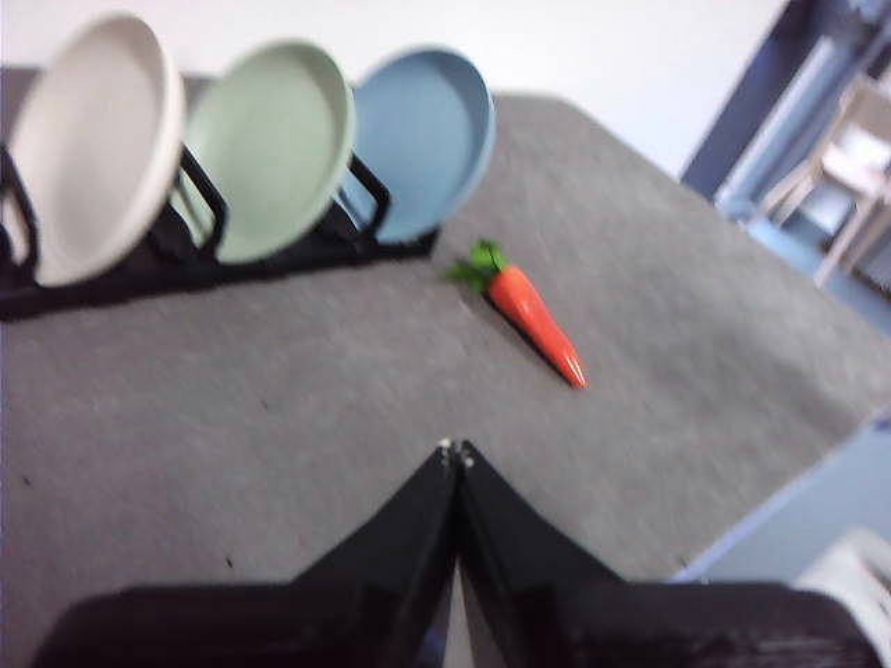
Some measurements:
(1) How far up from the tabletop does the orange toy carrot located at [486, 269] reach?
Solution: It stands 36 millimeters high.
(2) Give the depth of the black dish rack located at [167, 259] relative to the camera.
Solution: I'd estimate 519 millimeters.
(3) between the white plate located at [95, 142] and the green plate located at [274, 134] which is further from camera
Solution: It's the green plate.
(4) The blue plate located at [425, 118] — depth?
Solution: That's 630 millimeters.
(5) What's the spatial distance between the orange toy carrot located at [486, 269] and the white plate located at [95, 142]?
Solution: Just about 348 millimeters.
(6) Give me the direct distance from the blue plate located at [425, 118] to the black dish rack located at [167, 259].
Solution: Roughly 279 millimeters.
